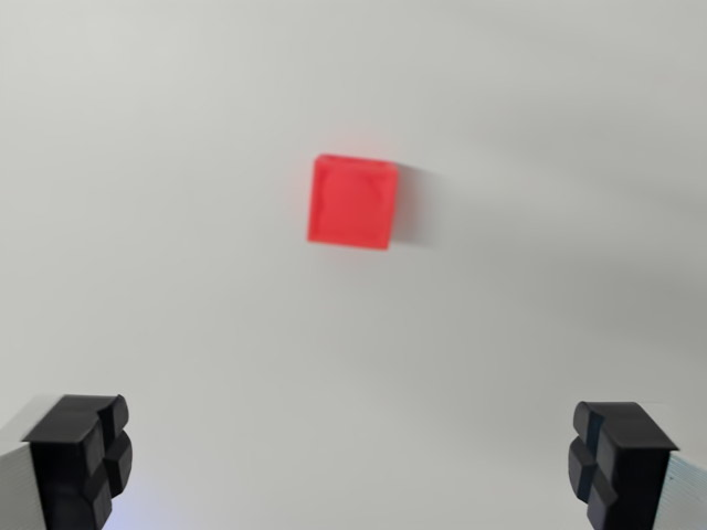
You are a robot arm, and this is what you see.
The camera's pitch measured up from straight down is 15°.
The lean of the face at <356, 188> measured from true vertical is 87°.
